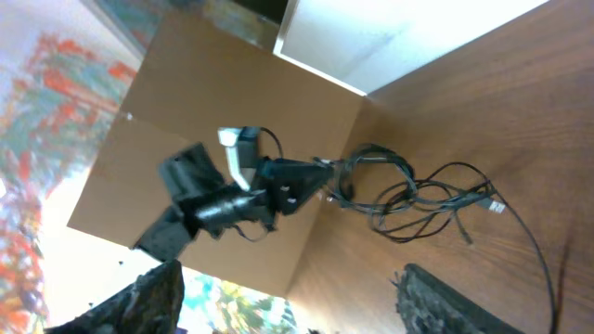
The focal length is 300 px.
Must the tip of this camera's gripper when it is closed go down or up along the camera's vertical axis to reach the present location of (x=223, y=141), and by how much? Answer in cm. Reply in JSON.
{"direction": "up", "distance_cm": 6.8}

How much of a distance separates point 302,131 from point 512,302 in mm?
829

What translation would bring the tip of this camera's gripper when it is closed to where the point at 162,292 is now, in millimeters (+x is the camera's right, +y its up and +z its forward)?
(-35, 1, -15)

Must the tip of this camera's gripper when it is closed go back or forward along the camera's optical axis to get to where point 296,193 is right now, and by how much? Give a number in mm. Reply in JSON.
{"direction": "forward", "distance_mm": 308}

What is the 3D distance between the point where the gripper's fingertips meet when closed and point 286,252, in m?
1.029

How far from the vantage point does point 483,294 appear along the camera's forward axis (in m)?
0.375

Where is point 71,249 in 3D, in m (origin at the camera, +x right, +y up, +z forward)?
(-1.700, -0.631, 2.281)

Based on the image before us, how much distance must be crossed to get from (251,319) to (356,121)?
2.092 m

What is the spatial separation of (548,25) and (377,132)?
0.481 metres

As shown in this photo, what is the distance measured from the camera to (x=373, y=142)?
889mm

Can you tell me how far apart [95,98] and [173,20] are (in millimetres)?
1754

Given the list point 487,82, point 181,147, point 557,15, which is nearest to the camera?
point 557,15

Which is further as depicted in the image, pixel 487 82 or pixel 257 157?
pixel 487 82

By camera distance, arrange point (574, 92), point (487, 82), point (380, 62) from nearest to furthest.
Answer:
point (574, 92)
point (487, 82)
point (380, 62)

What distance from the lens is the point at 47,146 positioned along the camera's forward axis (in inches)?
89.38

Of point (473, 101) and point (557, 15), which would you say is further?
point (473, 101)

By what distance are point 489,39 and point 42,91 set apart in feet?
9.400

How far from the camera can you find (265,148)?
3.464 ft

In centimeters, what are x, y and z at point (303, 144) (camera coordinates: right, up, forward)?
(3.4, 8.0, 108.7)

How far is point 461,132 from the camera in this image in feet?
1.754

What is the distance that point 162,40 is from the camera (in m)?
1.002

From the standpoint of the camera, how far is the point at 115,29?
6.222 feet

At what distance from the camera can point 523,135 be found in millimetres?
410

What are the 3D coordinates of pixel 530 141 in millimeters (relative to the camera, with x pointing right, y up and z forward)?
(313, 33, 396)

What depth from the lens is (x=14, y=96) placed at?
7.313 feet

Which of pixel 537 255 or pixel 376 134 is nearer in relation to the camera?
pixel 537 255

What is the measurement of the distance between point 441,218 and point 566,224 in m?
0.188
